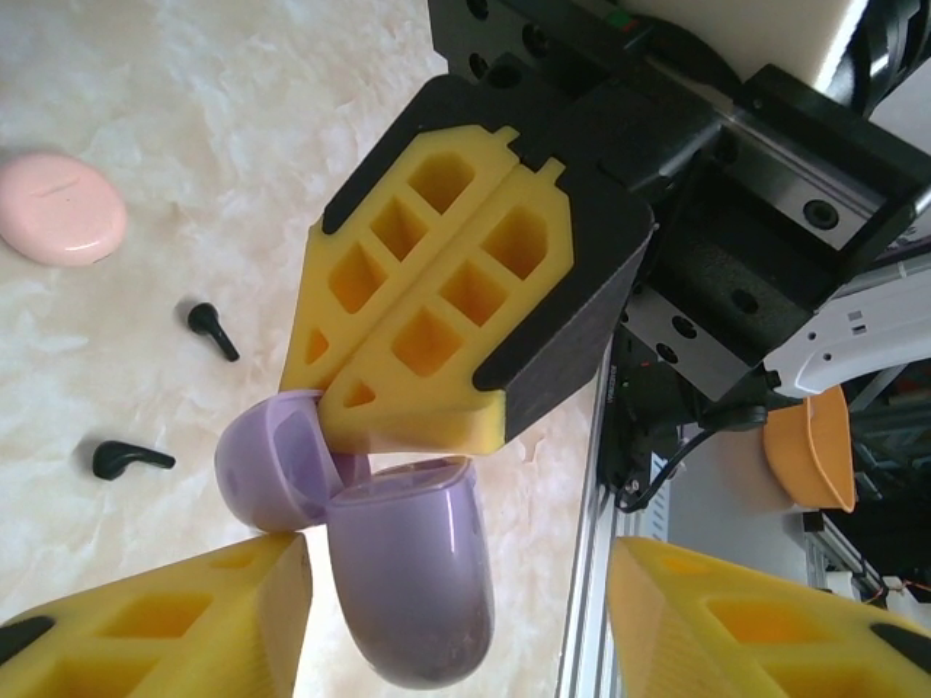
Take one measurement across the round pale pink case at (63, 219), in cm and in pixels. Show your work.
True size ~ 4.7 cm
Endpoints: (63, 156), (63, 265)
Size in the image = 265 - 156 = 109 px
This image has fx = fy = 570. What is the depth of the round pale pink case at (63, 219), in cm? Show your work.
Depth = focal length * true size / size in the image = 570 * 4.7 / 109 = 24.6 cm
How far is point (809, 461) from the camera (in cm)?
73.5
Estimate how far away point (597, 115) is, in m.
0.095
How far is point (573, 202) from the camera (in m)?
0.093
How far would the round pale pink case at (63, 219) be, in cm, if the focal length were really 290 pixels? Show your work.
Depth = focal length * true size / size in the image = 290 * 4.7 / 109 = 12.5 cm
